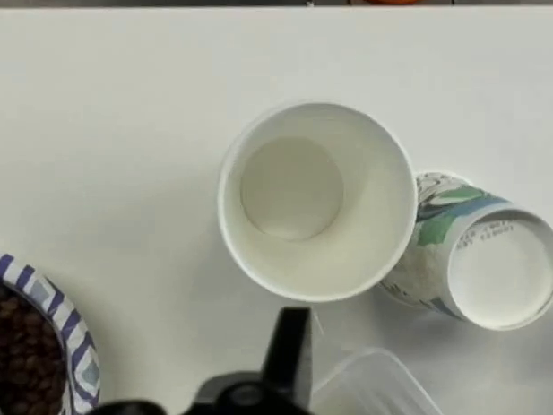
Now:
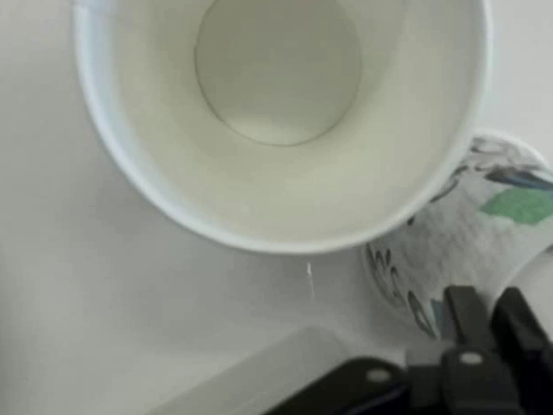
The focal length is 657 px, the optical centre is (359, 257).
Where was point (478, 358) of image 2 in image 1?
on the gripper
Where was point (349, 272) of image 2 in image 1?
[352, 315]
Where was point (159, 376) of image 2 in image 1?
hidden
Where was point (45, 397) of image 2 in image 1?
out of view
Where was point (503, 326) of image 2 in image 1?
on the gripper
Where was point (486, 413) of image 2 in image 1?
on the gripper
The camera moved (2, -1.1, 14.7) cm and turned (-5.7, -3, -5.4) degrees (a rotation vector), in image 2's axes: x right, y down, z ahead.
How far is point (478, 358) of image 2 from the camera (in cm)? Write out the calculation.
Same point in image 1: it moves with the camera, so can't triangulate
Depth ≈ 12.7 cm
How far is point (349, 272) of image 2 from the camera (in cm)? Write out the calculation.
Same point in image 1: (352, 315)
Lens distortion: small
With the camera's turn undone = (352, 315) rotated by (5.7, 3, 5.4) degrees = (384, 250)
Parallax in x = 384 − 349 = 35 px
Pixels from centre = 384 − 359 = 25 px
Depth = (focal length × move right − pixels from centre × move ahead) ÷ parallax = (657 × 2 − 25 × 14.7) ÷ 35 = (1314 − 367.5) ÷ 35 = 946.5 ÷ 35 = 27.0 cm
